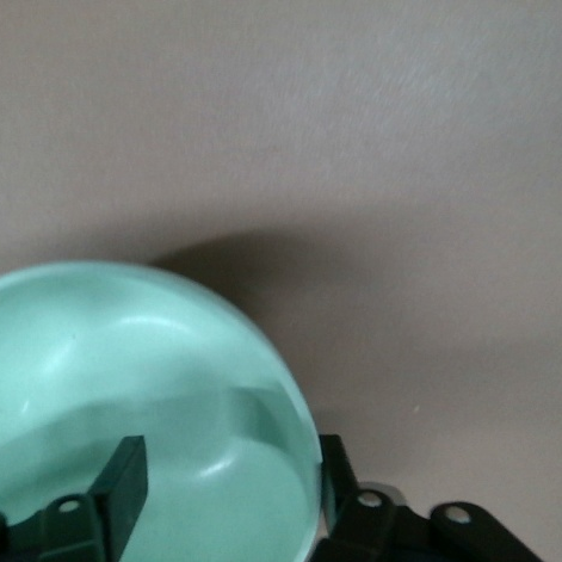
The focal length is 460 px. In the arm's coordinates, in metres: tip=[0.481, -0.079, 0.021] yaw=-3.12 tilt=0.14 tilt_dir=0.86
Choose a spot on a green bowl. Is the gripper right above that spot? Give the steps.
Green bowl: pixel (63, 358)
Spot straight below the gripper: (235, 439)
Offset right in the image ≈ -0.061 m
Offset up in the image ≈ 0.034 m
Image right, in the arm's axes = (cos(yaw), sin(yaw)) = (cos(-3.12), sin(-3.12)) = (-1.000, -0.022)
Image up, in the arm's axes = (-sin(yaw), cos(yaw)) = (0.022, -1.000)
Move = offset right · image right + offset up · image up = -0.061 · (-1.000, -0.022) + 0.034 · (0.022, -1.000) = (0.062, -0.033) m
New position = tip + move = (0.481, -0.079) + (0.062, -0.033) = (0.543, -0.112) m
Distance to move = √(0.062² + (-0.033)²) = 0.070 m
Lined up (within 0.02 m)? 0.070 ≥ 0.02, so no
